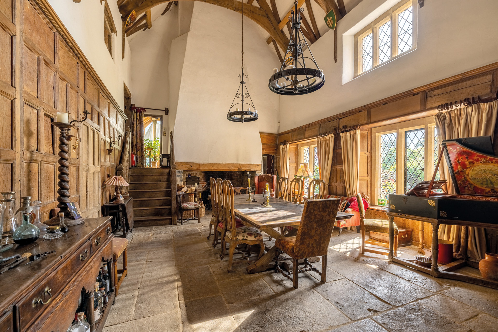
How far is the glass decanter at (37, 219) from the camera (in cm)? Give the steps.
Opposite edges: (34, 200), (43, 234)
Physical span ~ 21.0 cm
Apparent span = sqrt((43 - 34)**2 + (234 - 200)**2) = 35 px
Focal length ~ 220 px
Distance = focal length * physical span / apparent span = 220 * 21.0 / 35 = 132.0 cm
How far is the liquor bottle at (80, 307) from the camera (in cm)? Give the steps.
Opposite edges: (84, 288), (75, 321)
Physical span ~ 21.9 cm
Apparent span = sqrt((84 - 75)**2 + (321 - 288)**2) = 34 px
Distance = focal length * physical span / apparent span = 220 * 21.9 / 34 = 141.7 cm
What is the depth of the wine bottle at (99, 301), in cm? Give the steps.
Opposite edges: (96, 282), (100, 316)
Physical span ~ 24.5 cm
Apparent span = sqrt((100 - 96)**2 + (316 - 282)**2) = 34 px
Distance = focal length * physical span / apparent span = 220 * 24.5 / 34 = 158.5 cm
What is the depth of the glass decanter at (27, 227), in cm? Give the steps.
Opposite edges: (25, 212), (25, 244)
Physical span ~ 16.1 cm
Apparent span = 244 - 212 = 32 px
Distance = focal length * physical span / apparent span = 220 * 16.1 / 32 = 110.7 cm
